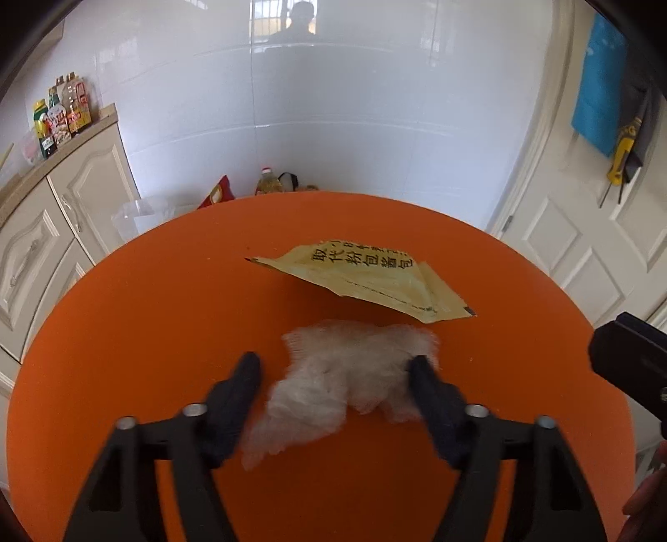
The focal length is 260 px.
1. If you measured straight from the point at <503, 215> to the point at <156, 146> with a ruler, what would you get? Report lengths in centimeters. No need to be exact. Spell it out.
One hundred fifty-three centimetres.
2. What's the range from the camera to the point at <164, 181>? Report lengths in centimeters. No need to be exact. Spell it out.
Seventy-eight centimetres.
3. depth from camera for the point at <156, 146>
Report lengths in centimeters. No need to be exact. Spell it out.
Sixty-seven centimetres.
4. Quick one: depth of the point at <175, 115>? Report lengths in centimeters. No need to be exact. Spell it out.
Sixty-one centimetres.
